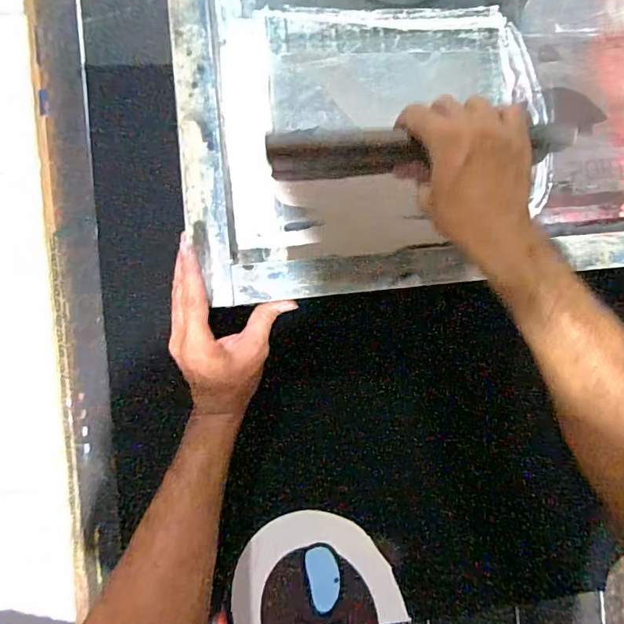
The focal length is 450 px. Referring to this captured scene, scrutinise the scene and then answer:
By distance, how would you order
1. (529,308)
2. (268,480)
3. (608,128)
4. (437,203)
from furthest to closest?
(268,480) > (608,128) > (437,203) > (529,308)

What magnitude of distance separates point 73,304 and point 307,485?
0.334 metres

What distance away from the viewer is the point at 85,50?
18.17 inches

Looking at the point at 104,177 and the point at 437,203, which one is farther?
the point at 104,177

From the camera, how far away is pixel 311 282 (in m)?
0.417

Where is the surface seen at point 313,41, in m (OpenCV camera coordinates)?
(0.004, -0.275, 0.439)

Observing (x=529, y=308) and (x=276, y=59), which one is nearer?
(x=529, y=308)

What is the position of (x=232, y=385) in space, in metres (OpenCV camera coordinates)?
(-0.067, 0.063, 0.423)

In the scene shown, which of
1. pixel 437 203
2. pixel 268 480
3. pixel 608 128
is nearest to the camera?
pixel 437 203

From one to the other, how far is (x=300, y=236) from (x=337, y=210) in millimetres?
45

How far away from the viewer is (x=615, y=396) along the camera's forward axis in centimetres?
25.9

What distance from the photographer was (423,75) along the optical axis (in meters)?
0.435

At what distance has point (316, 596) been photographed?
0.498 meters

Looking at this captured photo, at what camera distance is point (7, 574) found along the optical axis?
1417 mm

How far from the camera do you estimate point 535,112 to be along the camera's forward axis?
1.436 feet

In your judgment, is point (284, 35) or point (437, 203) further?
point (284, 35)

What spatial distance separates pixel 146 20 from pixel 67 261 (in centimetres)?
25.7

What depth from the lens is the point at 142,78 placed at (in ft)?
1.548

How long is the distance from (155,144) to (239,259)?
0.162 metres

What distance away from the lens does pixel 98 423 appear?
1.602ft

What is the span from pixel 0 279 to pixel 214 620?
4.364 ft

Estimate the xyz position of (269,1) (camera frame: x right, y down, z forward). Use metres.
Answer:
(-0.040, -0.313, 0.439)

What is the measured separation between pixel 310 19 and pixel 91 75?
0.225 m
